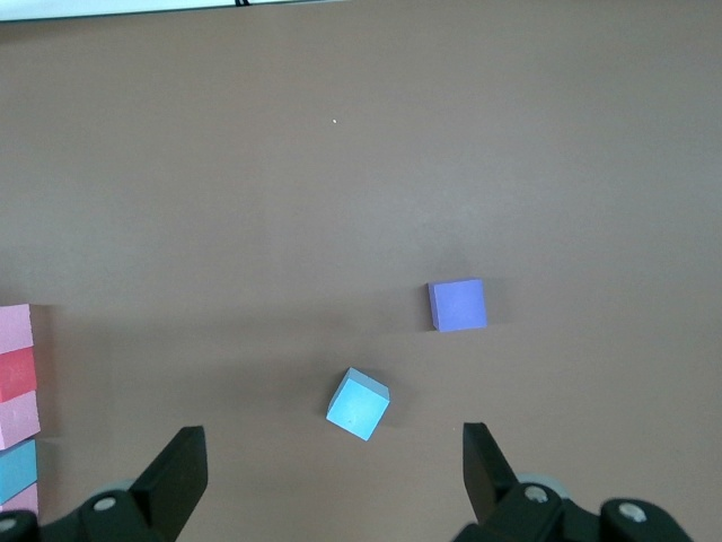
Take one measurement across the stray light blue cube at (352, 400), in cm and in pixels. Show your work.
Physical span ≈ 6.5 cm
Endpoints: (336, 392), (382, 416)
Span in the image = √((382 − 336)² + (416 − 392)²) = 52 px
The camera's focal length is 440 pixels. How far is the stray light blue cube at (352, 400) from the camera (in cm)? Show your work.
Depth = focal length × physical span / span in the image = 440 × 6.5 / 52 = 55.0 cm
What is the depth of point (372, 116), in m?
0.589
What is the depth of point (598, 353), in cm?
59.6
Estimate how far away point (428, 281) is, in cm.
59.6
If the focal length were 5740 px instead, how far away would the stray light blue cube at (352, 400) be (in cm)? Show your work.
Depth = focal length × physical span / span in the image = 5740 × 6.5 / 52 = 717.5 cm
